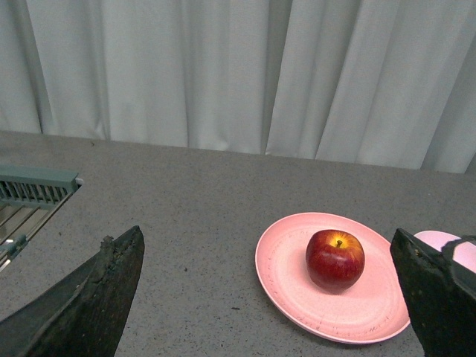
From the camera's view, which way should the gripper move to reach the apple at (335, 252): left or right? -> right
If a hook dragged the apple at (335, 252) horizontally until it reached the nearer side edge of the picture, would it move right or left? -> right
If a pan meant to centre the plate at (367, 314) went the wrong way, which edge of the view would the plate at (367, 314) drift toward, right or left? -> right
